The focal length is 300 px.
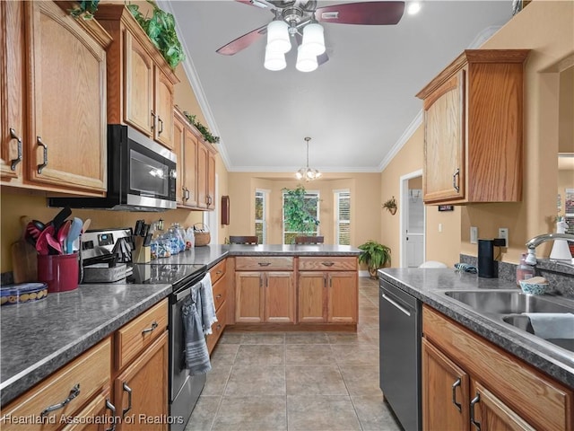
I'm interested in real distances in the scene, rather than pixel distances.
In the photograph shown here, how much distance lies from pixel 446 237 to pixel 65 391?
438 cm

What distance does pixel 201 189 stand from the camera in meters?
3.28

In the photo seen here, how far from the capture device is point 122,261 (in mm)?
2029

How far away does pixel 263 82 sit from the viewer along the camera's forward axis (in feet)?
12.8

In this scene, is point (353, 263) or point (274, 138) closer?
point (353, 263)

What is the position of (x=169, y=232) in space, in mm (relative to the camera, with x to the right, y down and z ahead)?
(-1166, 164, 2959)

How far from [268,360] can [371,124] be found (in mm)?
3856

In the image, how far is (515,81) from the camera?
5.71ft

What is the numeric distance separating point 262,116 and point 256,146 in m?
1.06

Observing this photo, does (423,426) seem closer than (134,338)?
No

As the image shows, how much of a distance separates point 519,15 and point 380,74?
6.59 feet

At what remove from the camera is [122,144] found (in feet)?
4.99

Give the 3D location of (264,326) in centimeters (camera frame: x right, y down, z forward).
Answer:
(-25, 122, 329)

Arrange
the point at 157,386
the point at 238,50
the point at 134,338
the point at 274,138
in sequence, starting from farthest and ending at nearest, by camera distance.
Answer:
the point at 274,138
the point at 238,50
the point at 157,386
the point at 134,338

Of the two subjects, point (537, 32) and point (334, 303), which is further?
point (334, 303)

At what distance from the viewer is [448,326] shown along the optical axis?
1270mm

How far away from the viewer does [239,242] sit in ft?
15.0

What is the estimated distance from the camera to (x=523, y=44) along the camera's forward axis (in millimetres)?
1780

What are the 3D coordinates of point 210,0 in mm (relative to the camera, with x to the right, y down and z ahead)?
(-709, -1987, 2768)

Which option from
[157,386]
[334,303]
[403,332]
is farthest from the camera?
[334,303]

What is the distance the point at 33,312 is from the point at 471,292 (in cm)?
190

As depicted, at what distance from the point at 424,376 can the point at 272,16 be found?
3.24 m

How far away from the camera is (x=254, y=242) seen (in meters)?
4.57
